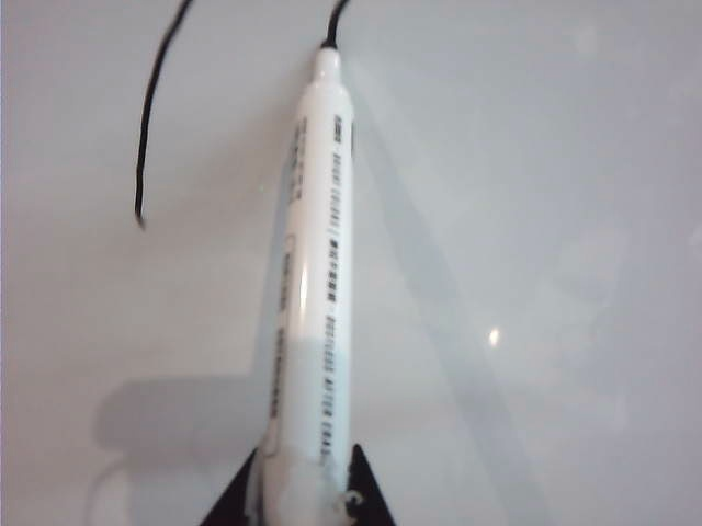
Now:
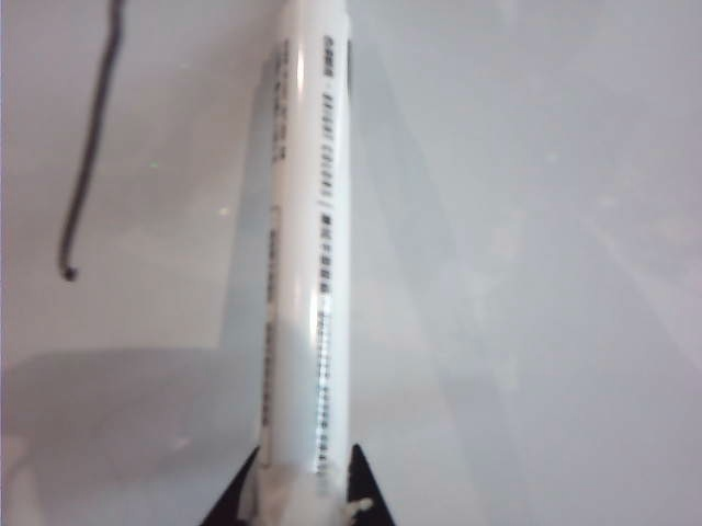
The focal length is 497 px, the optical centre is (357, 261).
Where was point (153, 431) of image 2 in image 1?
hidden
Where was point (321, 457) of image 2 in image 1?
moved
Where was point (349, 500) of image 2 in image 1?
on the gripper
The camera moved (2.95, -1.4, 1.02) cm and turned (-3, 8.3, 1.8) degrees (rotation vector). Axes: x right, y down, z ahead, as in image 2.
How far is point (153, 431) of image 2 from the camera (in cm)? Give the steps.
Match in image 1: hidden, so can't triangulate
Depth ≈ 17.4 cm
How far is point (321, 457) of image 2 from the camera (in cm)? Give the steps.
Match in image 1: it moved, so can't triangulate
Depth ≈ 7.9 cm
